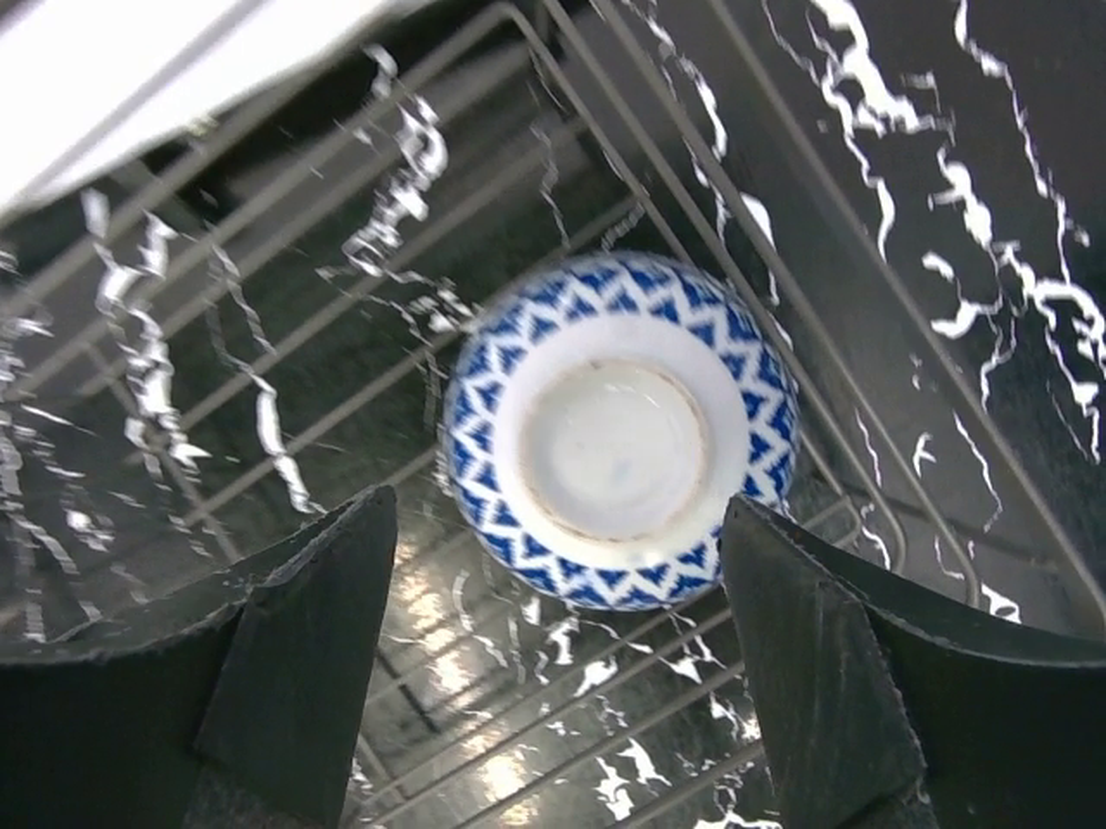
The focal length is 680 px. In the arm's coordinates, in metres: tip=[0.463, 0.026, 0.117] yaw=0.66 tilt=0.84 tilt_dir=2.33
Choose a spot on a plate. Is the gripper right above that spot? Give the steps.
Plate: at (619, 398)
Going straight down, the gripper lands at: (564, 491)
Error right in the image ≈ 0.014 m
Error up in the image ≈ 0.025 m
Image right, in the arm's axes = (cos(yaw), sin(yaw)) = (cos(0.66), sin(0.66)) = (0.790, 0.613)
Image up, in the arm's axes = (-sin(yaw), cos(yaw)) = (-0.613, 0.790)
Move = error right × image right + error up × image up = 0.014 × (0.790, 0.613) + 0.025 × (-0.613, 0.790) = (-0.004, 0.028) m
Target = tip + move = (0.463, 0.026) + (-0.004, 0.028) = (0.459, 0.054) m
Distance to move = √((-0.004)² + 0.028²) = 0.028 m
Lined up (within 0.02 m)? 0.028 ≥ 0.02, so no
